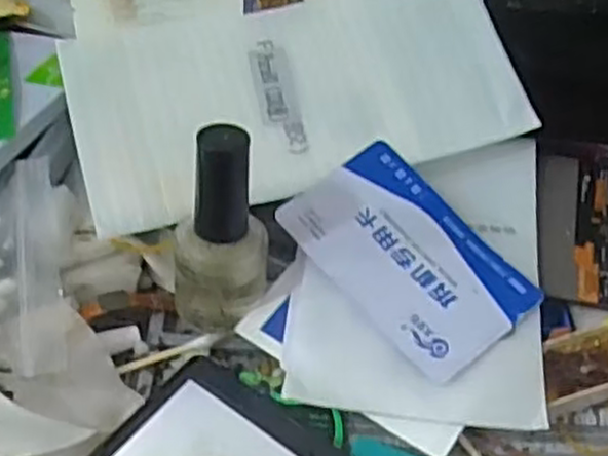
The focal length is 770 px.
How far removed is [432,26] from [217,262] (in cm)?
13.4

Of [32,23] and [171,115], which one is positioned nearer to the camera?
[171,115]

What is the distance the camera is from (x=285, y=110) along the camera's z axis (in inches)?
11.84

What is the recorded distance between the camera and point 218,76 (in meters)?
0.304

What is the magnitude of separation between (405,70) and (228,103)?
72mm

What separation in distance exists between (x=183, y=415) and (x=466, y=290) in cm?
10.4

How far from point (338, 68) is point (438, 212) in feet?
0.238

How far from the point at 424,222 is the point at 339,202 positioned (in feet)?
0.105

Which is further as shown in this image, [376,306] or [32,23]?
[32,23]

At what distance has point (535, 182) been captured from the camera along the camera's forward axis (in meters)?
0.298

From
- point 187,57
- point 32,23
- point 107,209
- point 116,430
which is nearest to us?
point 116,430

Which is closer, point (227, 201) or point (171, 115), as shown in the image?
point (227, 201)

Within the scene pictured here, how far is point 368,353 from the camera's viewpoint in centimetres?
25.3

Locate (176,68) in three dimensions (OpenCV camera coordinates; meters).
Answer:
(-0.050, -0.063, 0.303)

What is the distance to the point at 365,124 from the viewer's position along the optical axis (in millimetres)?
299

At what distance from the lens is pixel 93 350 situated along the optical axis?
0.858ft

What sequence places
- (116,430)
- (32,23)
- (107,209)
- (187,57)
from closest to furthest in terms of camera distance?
(116,430) → (107,209) → (187,57) → (32,23)

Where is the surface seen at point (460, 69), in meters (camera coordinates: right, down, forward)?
(0.062, -0.063, 0.306)

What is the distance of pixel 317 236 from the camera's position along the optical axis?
27.6 cm

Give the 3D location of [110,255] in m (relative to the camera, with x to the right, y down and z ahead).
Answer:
(-0.071, 0.010, 0.282)

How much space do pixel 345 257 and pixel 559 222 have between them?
86 millimetres

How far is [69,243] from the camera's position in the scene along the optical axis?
277mm

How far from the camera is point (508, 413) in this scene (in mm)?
242
